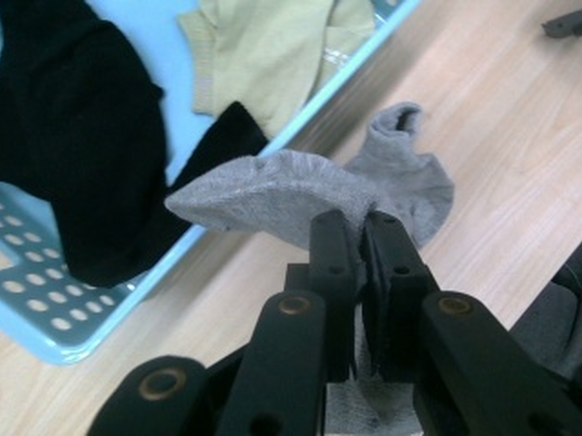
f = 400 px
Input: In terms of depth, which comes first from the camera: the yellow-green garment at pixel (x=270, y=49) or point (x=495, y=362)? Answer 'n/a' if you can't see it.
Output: point (x=495, y=362)
